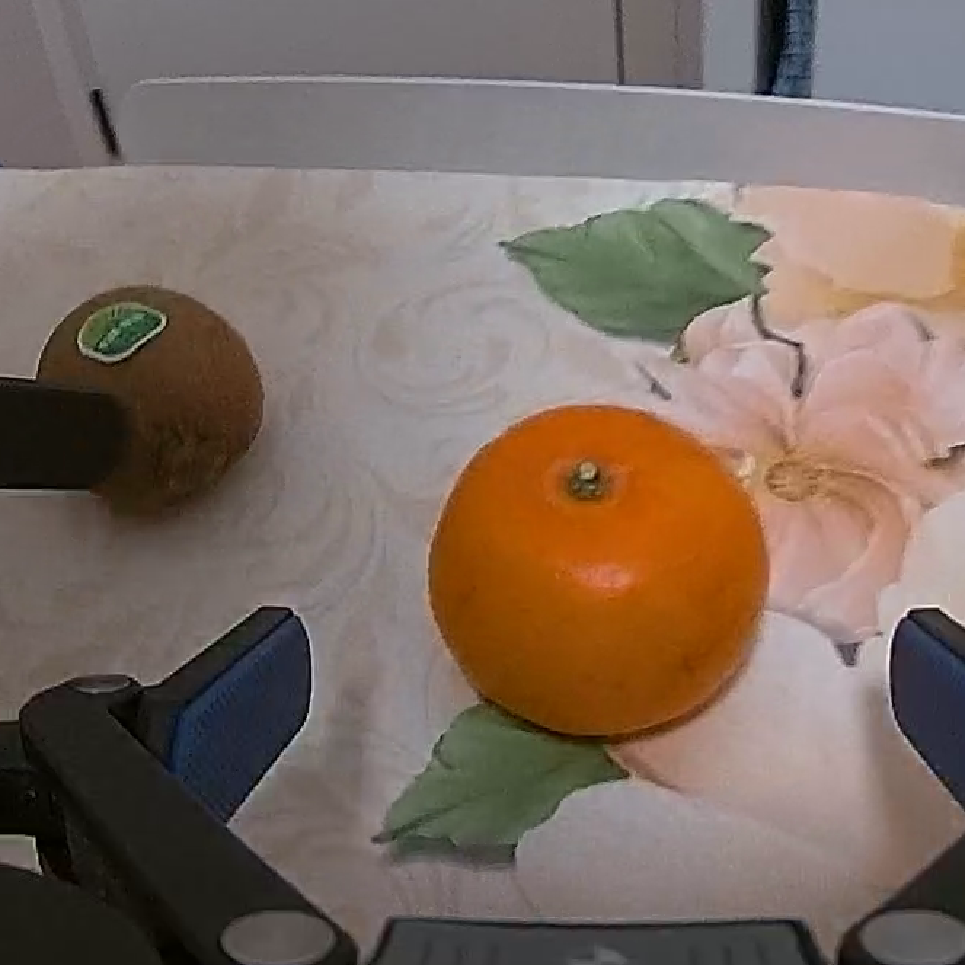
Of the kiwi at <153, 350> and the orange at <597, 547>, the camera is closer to the orange.
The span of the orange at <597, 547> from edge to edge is 5.6 cm.
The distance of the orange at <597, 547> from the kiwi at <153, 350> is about 11.1 cm.
